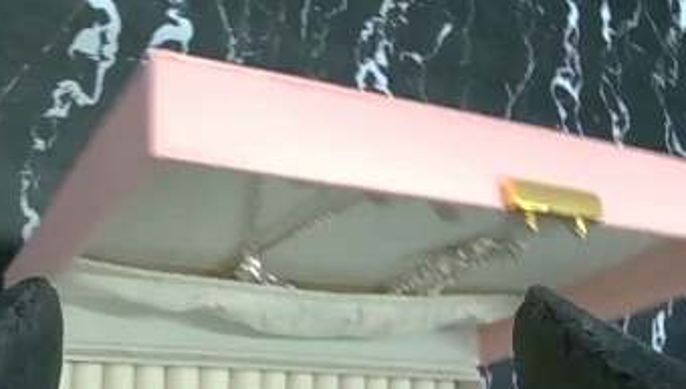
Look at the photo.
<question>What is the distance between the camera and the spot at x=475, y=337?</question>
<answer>around 422 mm</answer>
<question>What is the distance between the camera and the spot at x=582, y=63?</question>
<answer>around 627 mm</answer>
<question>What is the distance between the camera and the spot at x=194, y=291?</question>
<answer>around 321 mm</answer>
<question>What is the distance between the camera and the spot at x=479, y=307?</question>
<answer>around 380 mm</answer>
